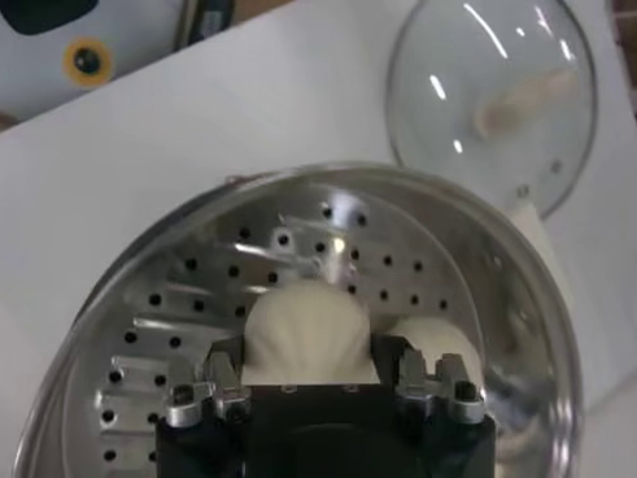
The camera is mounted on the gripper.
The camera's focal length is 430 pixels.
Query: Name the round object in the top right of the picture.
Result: It is a clear glass lid with a handle.
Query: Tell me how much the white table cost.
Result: I can't tell the table's price from a photo.
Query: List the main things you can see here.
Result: There is a metal steamer pot with a perforated tray, two pale buns, a glass lid, a white table, a black gripper and part of a grey object with a yellow ring.
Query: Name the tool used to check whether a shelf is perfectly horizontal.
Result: A spirit level
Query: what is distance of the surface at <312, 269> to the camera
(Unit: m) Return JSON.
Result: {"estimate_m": 0.269}
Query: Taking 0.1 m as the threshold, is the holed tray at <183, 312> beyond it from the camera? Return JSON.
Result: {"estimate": true}
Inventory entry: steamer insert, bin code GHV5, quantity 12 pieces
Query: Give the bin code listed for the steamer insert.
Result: GHV5
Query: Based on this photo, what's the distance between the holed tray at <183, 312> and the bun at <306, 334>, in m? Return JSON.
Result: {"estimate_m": 0.076}
